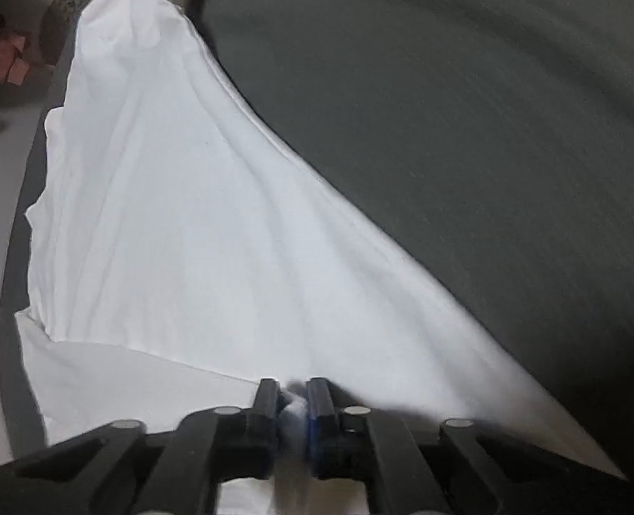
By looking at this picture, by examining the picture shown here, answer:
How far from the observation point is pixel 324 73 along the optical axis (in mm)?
160

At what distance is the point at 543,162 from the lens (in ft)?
0.355

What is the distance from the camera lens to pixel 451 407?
0.118 meters

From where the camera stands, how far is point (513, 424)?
10.7 centimetres

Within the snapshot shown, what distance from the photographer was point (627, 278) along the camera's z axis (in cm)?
9.2

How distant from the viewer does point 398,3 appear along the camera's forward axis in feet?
0.452

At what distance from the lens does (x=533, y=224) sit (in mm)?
109

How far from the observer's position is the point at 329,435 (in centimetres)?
9.5

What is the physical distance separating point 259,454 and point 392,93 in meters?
0.111

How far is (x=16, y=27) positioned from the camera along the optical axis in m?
1.242

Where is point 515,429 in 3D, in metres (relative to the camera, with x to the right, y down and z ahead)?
(0.051, 0.043, 0.106)

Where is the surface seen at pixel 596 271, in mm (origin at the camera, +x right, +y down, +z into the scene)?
(66, 2, 97)

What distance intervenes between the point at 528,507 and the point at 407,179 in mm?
99

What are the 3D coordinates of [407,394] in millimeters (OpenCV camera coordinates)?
(26, 38, 126)
